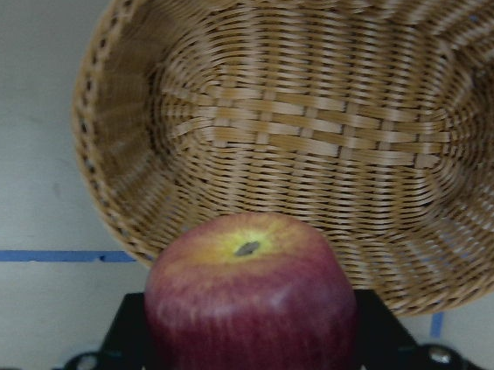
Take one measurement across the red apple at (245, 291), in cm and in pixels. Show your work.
True span ≈ 7.0 cm
Edge pixels: (145, 291), (352, 291)
Apparent span = 352 − 145 = 207 px
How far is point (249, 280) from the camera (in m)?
0.124
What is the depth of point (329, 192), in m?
0.318
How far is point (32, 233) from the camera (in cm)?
33.4
